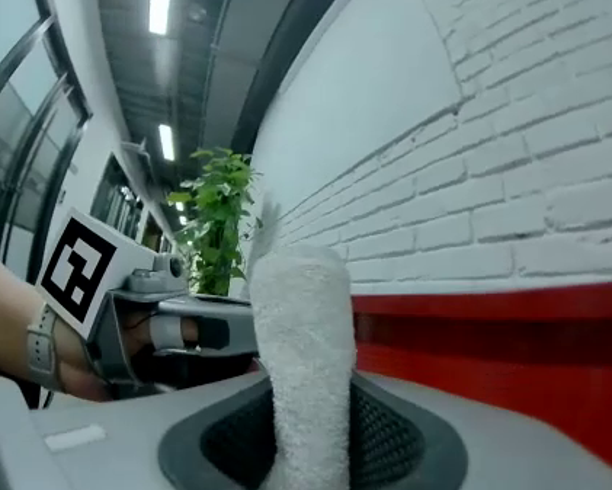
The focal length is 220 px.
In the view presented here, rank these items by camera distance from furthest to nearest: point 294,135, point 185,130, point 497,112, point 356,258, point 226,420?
point 185,130
point 294,135
point 356,258
point 497,112
point 226,420

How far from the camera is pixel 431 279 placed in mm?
380

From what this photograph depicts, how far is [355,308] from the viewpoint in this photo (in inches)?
8.06

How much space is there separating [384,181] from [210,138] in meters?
3.904

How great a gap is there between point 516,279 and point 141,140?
5.580 meters

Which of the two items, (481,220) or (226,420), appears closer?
(226,420)

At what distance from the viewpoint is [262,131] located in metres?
2.855

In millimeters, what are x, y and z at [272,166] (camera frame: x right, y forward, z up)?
(-284, 1800, 662)

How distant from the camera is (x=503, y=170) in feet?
0.922

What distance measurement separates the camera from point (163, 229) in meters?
6.000

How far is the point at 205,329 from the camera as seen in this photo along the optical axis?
12.4cm

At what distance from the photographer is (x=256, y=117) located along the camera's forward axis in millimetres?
3087

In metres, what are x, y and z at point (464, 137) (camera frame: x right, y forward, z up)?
(0.314, 0.357, 0.224)

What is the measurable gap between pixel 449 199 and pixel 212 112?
3.650m

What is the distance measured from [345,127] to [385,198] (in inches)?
17.38

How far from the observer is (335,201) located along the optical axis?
771mm

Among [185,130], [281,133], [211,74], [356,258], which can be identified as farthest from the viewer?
[185,130]

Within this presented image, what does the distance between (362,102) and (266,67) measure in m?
2.342

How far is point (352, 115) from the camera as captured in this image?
0.777 metres

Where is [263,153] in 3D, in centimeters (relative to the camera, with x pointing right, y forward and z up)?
(-47.0, 233.2, 101.3)

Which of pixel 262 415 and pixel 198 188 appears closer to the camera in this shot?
pixel 262 415

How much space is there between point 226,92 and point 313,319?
348.8 cm

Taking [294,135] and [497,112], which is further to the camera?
[294,135]
